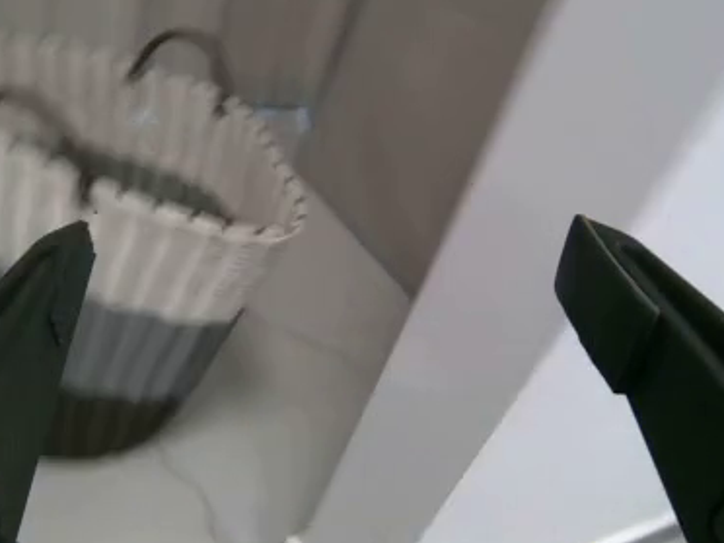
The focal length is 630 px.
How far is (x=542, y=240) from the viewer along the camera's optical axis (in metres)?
0.42

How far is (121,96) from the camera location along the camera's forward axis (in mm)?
829

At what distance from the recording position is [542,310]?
0.42 m

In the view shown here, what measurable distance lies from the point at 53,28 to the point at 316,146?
2.344 ft

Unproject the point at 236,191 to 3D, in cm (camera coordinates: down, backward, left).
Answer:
(-10.8, -83.2, 17.0)

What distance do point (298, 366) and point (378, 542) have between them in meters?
0.52

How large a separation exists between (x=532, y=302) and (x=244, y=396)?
684 millimetres

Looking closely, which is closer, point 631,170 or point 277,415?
point 631,170

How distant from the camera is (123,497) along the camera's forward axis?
81.4 cm

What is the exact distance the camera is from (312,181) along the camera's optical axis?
5.459ft

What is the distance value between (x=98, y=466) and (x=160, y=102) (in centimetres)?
50.8

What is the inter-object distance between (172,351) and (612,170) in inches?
20.20

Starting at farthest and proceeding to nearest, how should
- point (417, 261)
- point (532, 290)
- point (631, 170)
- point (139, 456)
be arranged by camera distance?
1. point (417, 261)
2. point (139, 456)
3. point (532, 290)
4. point (631, 170)

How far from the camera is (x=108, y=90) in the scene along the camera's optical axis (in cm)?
82.5

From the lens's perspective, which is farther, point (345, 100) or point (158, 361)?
point (345, 100)

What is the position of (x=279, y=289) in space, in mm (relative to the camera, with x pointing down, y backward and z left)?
(34, -1257, 169)

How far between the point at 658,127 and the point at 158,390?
0.62 m

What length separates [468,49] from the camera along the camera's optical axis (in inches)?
49.66

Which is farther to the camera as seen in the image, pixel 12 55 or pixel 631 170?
pixel 12 55

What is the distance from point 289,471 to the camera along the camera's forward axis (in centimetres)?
93.3

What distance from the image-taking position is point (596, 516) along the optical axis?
79.5cm

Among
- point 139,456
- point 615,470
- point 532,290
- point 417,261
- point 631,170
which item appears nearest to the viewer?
point 631,170

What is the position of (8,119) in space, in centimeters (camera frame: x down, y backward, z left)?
(-21.3, -81.8, 49.4)
